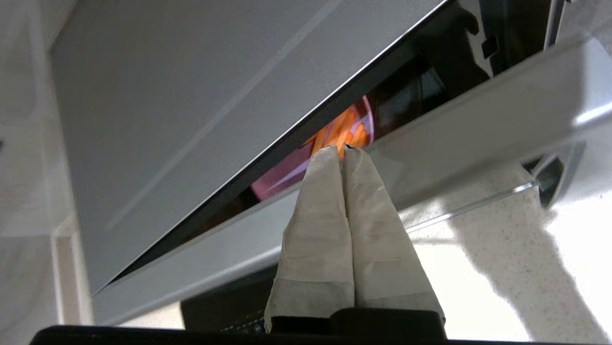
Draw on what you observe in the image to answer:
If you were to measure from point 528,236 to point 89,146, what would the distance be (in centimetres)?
47.3

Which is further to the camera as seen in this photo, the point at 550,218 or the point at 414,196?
the point at 550,218

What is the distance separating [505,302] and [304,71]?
34.5 centimetres

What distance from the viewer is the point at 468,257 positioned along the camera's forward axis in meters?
0.370

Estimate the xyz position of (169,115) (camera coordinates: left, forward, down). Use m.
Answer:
(0.105, 0.244, -0.043)

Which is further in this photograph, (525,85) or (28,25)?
(28,25)

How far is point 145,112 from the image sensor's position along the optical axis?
0.267 meters

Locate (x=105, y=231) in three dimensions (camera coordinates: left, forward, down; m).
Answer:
(0.180, 0.285, 0.053)

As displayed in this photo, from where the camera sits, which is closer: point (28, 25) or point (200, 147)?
point (200, 147)

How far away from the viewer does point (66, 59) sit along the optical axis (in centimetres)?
39.2

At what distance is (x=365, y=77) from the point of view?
15.1 centimetres

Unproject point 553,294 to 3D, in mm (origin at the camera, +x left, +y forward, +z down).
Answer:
(-258, 323, 127)

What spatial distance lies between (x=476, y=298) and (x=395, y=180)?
1.005 feet

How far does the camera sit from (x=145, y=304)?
230 mm

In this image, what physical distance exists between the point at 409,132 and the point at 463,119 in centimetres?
2.2

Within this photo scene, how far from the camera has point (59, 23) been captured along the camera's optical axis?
43.4 centimetres

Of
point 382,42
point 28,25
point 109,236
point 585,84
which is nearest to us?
point 585,84

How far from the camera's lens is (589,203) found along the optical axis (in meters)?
0.316

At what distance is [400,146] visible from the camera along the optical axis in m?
0.141

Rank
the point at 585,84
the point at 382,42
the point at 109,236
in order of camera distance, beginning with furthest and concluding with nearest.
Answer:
the point at 109,236 → the point at 382,42 → the point at 585,84

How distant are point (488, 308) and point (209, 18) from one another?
1.321 ft

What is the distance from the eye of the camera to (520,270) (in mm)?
341

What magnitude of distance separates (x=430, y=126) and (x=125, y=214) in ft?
0.826
